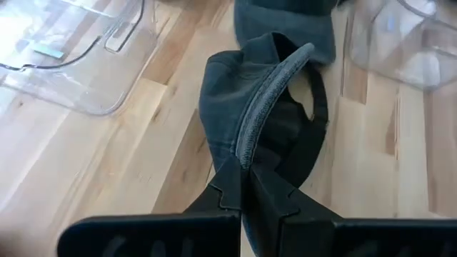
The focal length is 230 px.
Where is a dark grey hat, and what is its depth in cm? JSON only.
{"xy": [297, 18], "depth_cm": 36.5}
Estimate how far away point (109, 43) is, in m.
0.312
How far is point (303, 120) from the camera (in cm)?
29.5
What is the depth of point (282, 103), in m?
0.298
